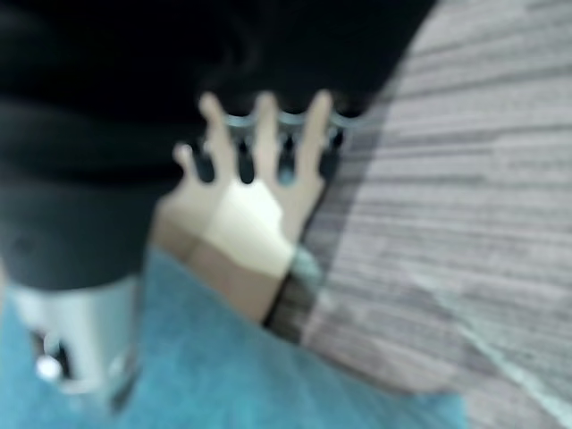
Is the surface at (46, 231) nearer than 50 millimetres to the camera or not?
no

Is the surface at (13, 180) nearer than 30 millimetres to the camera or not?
no

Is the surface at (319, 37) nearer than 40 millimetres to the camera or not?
no

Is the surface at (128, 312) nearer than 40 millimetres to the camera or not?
no

